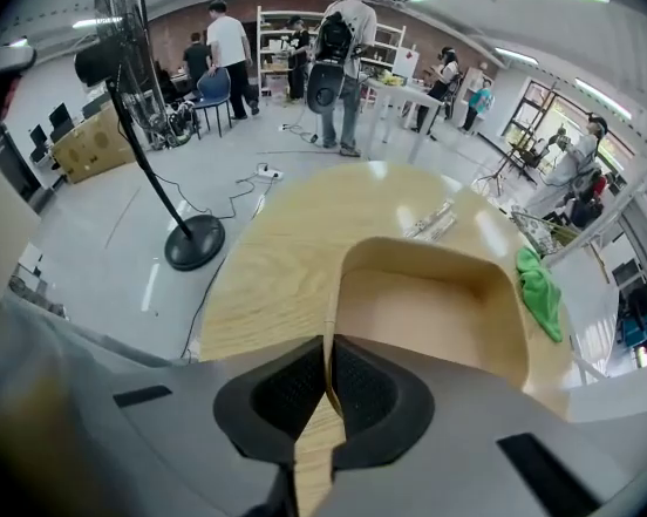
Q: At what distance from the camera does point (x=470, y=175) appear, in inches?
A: ~71.9 in
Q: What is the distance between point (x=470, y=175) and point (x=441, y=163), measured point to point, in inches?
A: ~19.0 in
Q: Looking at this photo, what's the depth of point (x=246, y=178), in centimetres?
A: ~145.9 cm
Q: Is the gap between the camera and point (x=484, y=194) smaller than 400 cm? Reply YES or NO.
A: YES
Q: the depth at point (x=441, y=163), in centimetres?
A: ~188.3 cm
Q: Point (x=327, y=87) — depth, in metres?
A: ~1.133 m
